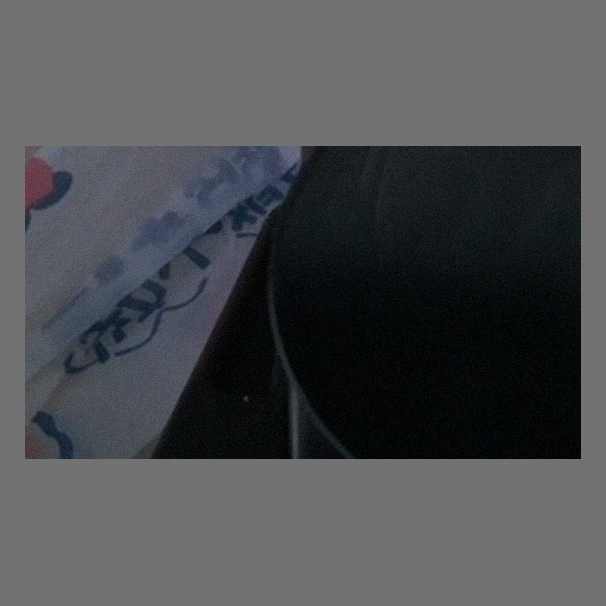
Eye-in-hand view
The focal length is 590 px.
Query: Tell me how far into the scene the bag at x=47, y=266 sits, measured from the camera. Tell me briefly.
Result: About 174 mm.
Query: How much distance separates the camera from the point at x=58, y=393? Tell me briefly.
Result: 178 mm, roughly.
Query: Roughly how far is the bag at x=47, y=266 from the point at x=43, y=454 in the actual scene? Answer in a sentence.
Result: They're about 53 mm apart.
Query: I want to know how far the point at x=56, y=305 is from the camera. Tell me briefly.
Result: Approximately 175 mm.
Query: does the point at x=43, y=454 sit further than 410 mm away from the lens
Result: no
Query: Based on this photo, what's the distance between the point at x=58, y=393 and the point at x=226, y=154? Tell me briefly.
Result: About 86 mm, straight-line.
